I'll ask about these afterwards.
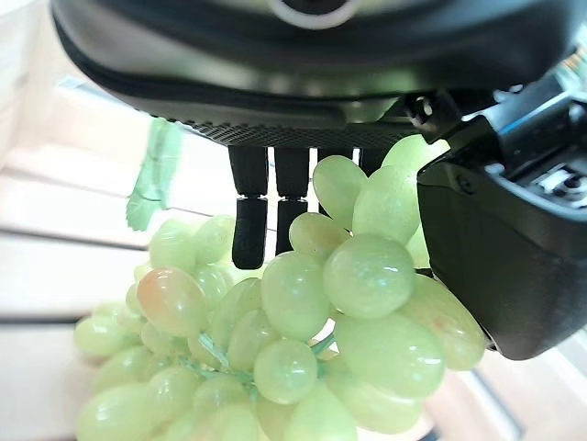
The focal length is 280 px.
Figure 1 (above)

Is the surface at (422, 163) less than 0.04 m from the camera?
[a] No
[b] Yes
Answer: [a]
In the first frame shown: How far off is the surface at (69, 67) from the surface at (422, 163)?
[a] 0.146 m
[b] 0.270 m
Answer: [b]
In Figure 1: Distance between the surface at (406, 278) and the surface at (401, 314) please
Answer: 0.011 m
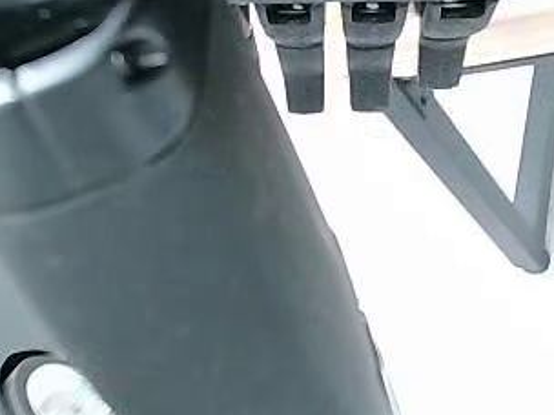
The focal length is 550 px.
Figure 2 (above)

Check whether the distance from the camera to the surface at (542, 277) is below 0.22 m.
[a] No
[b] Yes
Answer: [a]
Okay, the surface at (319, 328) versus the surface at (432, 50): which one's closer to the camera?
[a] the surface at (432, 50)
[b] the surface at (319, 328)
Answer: [b]
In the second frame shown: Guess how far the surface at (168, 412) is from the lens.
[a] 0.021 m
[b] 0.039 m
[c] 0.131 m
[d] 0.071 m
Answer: [d]
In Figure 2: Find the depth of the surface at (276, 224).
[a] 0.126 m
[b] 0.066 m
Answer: [b]
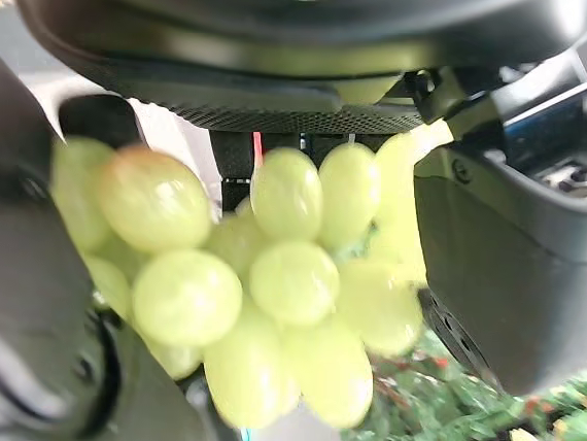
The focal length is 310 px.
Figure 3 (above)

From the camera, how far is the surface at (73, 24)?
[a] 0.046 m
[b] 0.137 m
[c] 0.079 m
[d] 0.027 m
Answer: [a]
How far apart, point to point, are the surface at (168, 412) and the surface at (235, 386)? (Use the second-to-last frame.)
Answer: 0.009 m
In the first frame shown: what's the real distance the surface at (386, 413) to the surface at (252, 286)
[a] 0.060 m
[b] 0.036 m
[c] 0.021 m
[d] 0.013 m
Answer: [a]
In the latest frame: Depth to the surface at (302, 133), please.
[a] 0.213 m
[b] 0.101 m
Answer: [b]
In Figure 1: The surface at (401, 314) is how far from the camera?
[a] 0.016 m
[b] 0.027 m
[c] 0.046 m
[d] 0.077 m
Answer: [d]
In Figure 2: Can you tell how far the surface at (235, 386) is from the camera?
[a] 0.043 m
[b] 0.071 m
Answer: [b]
